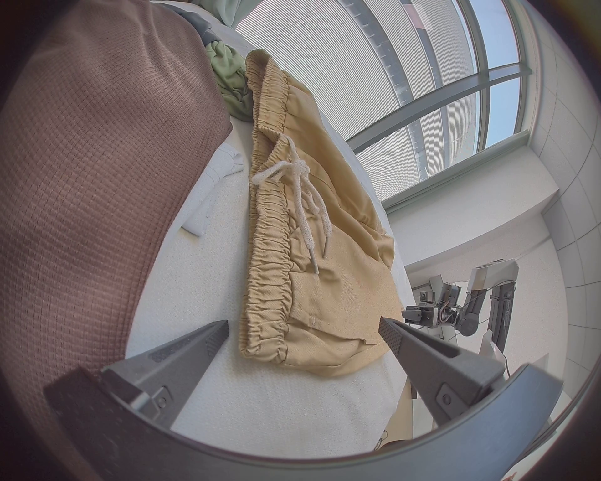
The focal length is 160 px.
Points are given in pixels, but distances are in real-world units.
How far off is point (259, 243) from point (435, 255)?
88.71 inches

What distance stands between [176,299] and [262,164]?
0.127 m

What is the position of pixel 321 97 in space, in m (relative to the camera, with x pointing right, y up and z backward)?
(0.159, 1.060, -0.947)

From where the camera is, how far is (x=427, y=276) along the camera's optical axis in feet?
6.708

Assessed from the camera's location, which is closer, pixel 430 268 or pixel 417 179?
pixel 417 179

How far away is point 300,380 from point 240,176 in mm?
165

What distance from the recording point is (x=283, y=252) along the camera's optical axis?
0.118 metres

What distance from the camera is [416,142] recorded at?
4.020ft

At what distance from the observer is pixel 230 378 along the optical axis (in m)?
0.065

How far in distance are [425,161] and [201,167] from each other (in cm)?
217.6

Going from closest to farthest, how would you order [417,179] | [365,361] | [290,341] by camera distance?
[290,341] < [365,361] < [417,179]

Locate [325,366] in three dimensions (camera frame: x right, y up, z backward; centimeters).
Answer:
(1.9, -9.6, -10.4)

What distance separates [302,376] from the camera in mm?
97

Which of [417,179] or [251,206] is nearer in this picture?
[251,206]

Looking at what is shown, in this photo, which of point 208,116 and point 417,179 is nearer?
point 208,116

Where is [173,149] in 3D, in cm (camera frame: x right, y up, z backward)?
(-6.6, 4.8, -6.4)

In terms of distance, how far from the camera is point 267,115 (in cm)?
13.4

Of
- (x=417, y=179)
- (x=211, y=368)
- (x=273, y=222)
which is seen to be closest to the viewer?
(x=211, y=368)

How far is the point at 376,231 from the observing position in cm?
33.0

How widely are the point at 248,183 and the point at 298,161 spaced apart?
0.046m

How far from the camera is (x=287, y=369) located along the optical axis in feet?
0.302

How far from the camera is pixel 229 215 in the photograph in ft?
0.355

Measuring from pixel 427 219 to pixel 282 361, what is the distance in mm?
2293
